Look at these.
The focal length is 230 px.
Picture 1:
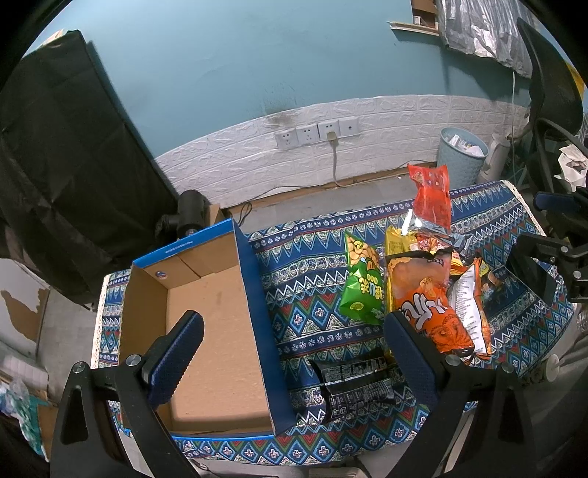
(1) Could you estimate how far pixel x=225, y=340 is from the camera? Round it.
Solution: 13 in.
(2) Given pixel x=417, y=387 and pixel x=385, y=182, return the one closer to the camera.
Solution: Pixel x=417, y=387.
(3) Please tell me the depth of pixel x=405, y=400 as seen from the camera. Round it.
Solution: 9 in.
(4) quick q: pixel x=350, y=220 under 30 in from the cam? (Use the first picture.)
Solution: Yes.
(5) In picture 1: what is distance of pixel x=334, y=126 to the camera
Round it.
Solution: 32 in.
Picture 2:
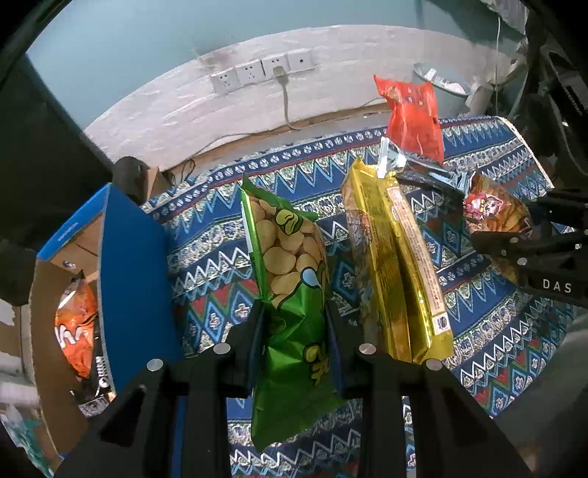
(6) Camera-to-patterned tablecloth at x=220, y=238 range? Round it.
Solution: 9 in.
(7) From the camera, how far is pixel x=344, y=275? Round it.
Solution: 8 in.
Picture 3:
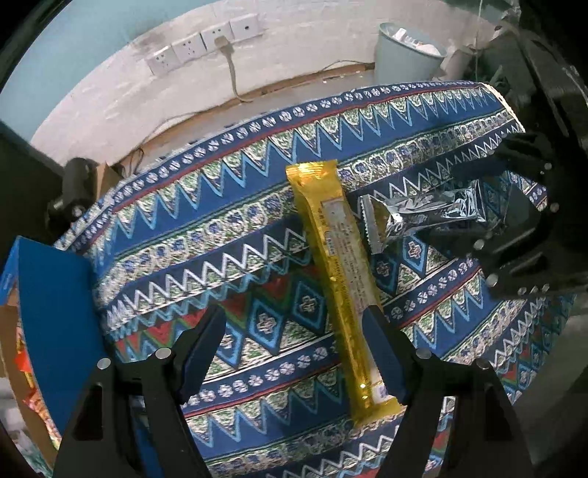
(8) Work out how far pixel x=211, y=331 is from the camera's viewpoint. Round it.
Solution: 4 in.
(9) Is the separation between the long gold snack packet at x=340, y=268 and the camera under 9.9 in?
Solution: Yes.
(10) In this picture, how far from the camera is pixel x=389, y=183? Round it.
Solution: 7 in.
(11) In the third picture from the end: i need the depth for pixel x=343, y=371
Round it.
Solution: 9 in.
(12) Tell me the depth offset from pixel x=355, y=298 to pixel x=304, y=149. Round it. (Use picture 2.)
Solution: 2 in.
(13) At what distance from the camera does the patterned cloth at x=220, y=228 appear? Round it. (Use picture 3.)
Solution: 7 in.
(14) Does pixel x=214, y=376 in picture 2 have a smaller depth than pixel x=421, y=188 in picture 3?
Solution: Yes.
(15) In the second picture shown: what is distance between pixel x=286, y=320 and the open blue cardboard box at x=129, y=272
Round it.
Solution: 6 in.
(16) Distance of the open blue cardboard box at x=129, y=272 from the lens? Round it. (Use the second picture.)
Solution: 6 in.
